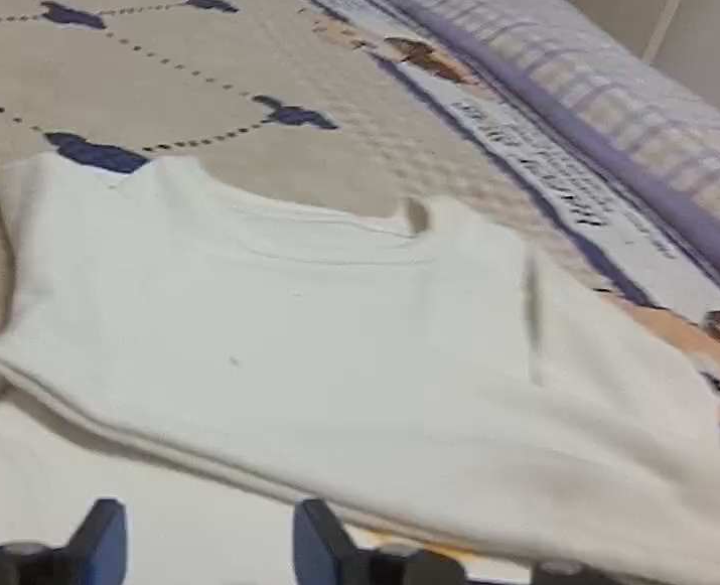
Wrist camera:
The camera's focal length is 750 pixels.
the point at (662,156) depth from viewpoint:
77.8 centimeters.
distance between the point at (662,156) and the point at (416,188):
42.0 centimeters.
the point at (416,188) distance from lens:
49.6 centimeters.
the point at (551,195) or the point at (26,295) farther away:
The point at (551,195).
the point at (306,350) z distance from camera:
27.3 centimeters.
depth reading for the point at (403,427):
26.3 centimeters.
